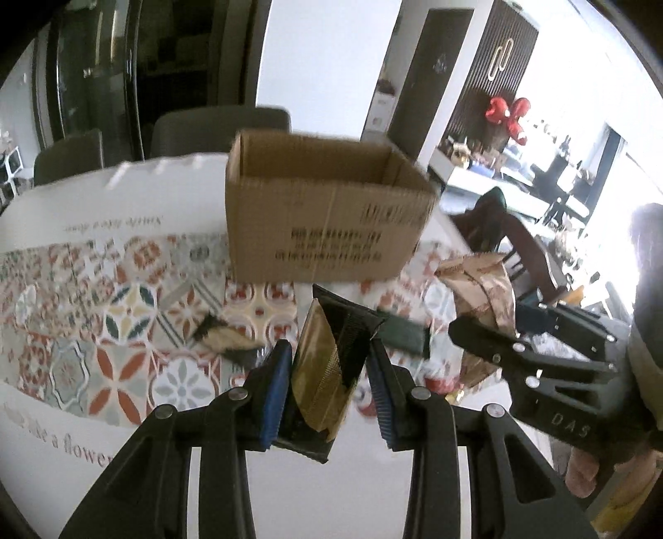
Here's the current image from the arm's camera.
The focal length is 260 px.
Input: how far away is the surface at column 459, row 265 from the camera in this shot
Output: 15.5 centimeters
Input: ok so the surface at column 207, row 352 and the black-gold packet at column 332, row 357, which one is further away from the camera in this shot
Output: the surface at column 207, row 352
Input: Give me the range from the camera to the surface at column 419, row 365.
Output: 29.4 centimeters
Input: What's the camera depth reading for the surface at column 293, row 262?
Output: 29.7 centimeters
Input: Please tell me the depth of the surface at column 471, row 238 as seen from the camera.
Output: 66.0 centimeters
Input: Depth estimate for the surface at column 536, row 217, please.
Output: 251.8 centimeters
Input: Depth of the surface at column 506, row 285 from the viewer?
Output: 13.7 centimeters
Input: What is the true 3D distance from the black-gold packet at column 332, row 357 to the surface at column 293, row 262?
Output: 20.0 centimeters
